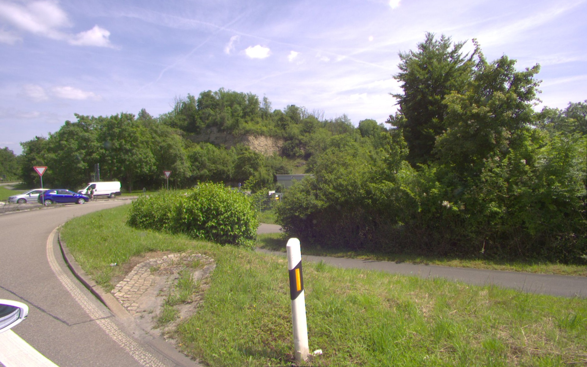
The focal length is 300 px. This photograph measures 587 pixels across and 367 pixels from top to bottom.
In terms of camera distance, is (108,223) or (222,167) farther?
(222,167)

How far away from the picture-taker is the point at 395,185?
38.8 ft

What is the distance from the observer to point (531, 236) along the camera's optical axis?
9.47 m

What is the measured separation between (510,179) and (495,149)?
205 cm

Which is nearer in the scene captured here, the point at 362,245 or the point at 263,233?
the point at 362,245

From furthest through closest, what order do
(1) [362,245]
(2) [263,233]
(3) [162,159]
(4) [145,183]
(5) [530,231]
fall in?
(4) [145,183] → (3) [162,159] → (2) [263,233] → (1) [362,245] → (5) [530,231]

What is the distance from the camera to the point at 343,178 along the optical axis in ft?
44.8

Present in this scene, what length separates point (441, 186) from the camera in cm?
1049

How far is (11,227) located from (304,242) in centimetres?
1216

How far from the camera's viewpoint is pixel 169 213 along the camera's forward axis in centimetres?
886

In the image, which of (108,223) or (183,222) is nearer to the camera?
(183,222)

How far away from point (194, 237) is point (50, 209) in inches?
746

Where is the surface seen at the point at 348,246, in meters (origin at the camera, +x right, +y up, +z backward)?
(2.42, -2.43, -13.20)

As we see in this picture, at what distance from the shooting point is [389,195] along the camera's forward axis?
1180cm

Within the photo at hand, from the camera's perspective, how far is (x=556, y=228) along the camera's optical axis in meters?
9.34

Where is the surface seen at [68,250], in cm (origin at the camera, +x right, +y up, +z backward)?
(-523, -136, -697)

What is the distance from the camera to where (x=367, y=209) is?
12.8 meters

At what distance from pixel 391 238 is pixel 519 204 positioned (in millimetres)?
4331

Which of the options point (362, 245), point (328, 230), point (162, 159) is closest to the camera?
point (362, 245)

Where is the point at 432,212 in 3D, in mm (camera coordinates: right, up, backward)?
(5041, -802, -10926)

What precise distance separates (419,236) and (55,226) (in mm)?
14512

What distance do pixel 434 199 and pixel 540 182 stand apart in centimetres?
309

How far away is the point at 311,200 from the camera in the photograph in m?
14.4
